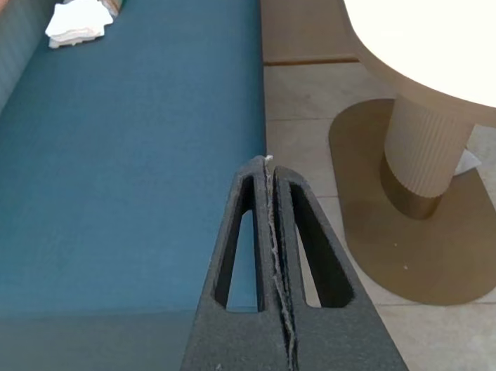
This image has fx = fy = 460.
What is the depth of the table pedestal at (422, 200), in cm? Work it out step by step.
Real size ≈ 39.5 cm
Endpoints: (343, 214), (486, 190)
Size in the image = √((486 - 343)² + (214 - 190)²) = 145 px
Depth = focal length × real size / size in the image = 460 × 39.5 / 145 = 125.3 cm
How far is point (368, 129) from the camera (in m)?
1.42
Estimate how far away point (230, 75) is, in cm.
88.9
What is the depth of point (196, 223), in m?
0.67
